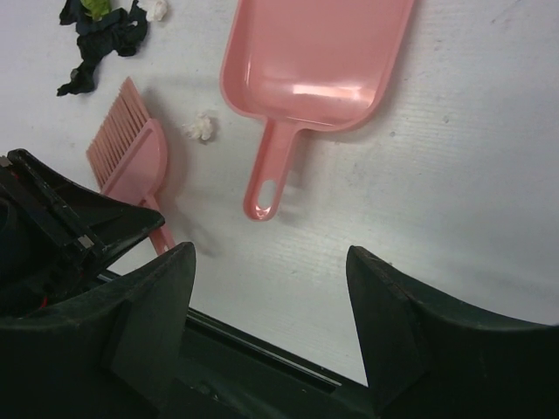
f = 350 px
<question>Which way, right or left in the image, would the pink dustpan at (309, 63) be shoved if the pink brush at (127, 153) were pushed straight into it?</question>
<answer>right</answer>
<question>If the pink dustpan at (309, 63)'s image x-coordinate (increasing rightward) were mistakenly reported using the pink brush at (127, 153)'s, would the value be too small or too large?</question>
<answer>too small</answer>
